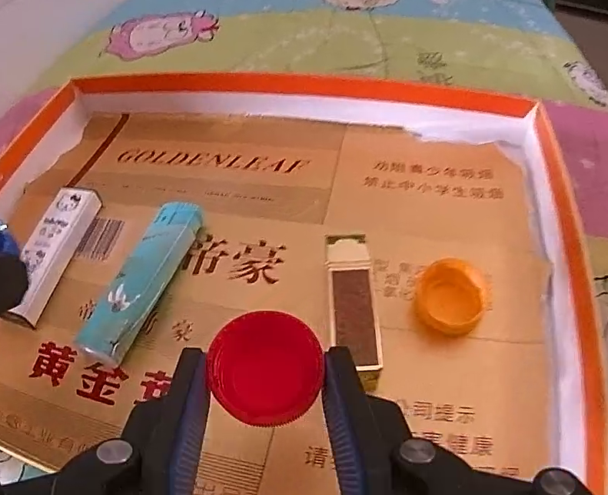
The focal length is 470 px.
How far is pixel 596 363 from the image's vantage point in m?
0.138

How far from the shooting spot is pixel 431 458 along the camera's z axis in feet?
0.257

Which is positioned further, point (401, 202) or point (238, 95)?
point (238, 95)

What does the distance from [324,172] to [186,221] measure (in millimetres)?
80

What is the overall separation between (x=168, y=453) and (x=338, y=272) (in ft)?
0.368

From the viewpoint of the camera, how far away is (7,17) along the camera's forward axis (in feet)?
1.062

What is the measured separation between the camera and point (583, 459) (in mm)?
127

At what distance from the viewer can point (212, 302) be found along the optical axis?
196 mm

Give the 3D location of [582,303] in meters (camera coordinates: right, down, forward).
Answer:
(0.108, 0.022, 0.158)

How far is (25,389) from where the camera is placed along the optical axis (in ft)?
0.562

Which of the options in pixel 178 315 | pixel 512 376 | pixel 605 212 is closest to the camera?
pixel 512 376

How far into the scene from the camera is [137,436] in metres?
0.084

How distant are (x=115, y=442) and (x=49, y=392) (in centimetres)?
11.9

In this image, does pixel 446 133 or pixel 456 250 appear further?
pixel 446 133

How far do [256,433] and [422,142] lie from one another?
0.183 meters

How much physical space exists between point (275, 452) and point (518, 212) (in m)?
0.160

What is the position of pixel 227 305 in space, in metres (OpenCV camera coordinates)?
(-0.032, 0.024, 0.195)

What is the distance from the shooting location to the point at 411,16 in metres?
0.390

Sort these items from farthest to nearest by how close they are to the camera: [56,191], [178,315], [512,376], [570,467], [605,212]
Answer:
[56,191]
[605,212]
[178,315]
[512,376]
[570,467]

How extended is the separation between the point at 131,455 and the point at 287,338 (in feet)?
0.182

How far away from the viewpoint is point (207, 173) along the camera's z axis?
0.250 m

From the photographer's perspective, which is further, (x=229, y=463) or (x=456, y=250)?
(x=456, y=250)

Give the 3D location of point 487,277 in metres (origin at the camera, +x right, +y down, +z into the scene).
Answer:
(0.081, 0.013, 0.197)
